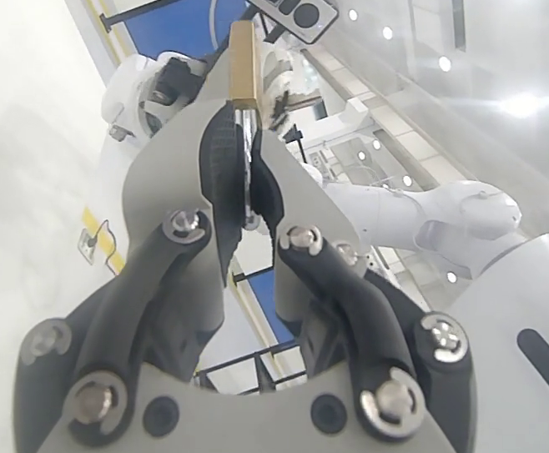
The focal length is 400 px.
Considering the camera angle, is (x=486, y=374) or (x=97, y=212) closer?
(x=486, y=374)

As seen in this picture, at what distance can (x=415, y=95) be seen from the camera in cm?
599.0

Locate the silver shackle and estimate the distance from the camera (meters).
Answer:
(246, 157), 0.118 meters

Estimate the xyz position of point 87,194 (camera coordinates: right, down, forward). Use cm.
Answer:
(-23.7, -3.8, 49.8)

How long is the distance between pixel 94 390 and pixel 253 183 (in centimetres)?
6.7

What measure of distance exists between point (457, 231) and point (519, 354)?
0.649ft

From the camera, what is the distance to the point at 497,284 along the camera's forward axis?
0.48 meters

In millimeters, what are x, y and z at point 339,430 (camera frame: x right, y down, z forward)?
(10, 31, 68)

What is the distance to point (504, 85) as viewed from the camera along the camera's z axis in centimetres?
458.2

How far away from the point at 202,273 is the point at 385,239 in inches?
21.19

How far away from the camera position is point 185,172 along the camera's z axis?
4.00 inches

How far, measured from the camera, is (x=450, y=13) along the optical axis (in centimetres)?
468.2

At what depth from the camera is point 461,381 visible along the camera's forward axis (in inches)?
3.02

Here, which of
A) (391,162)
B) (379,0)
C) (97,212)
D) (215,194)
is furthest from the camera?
(391,162)

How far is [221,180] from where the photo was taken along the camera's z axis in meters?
0.11

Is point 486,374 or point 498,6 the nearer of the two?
point 486,374

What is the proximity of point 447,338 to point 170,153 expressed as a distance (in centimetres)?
7.7

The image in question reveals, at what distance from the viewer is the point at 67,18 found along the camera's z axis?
0.56 metres
